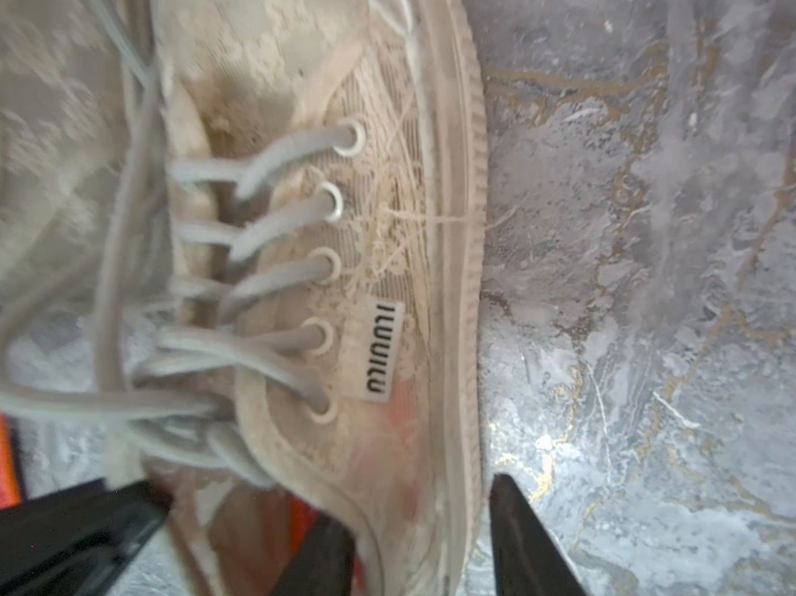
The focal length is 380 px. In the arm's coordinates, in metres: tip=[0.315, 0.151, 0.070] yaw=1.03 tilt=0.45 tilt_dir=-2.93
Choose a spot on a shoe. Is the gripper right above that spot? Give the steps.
Shoe: pixel (314, 90)
Spot straight below the gripper: (476, 398)
Error right in the image ≈ -0.034 m
Error up in the image ≈ 0.095 m
Image right, in the arm's axes = (cos(yaw), sin(yaw)) = (cos(1.03), sin(1.03)) = (0.515, 0.857)
Image up, in the arm's axes = (-sin(yaw), cos(yaw)) = (-0.857, 0.515)
Move = error right × image right + error up × image up = -0.034 × (0.515, 0.857) + 0.095 × (-0.857, 0.515) = (-0.099, 0.020) m
Goal = tip + move = (0.315, 0.151) + (-0.099, 0.020) = (0.216, 0.171) m
Length of the move = √((-0.099)² + 0.020²) = 0.101 m
Lined up (within 0.02 m)? 0.101 ≥ 0.02, so no
